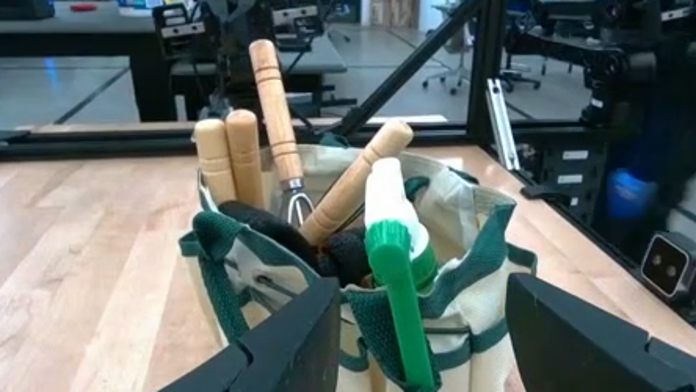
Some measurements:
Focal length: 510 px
L/R offset to the pale wooden tool handle at column 209, row 129: left by 10.3 cm
the pale wooden tool handle at column 209, row 129 range from camera: 28.5 cm
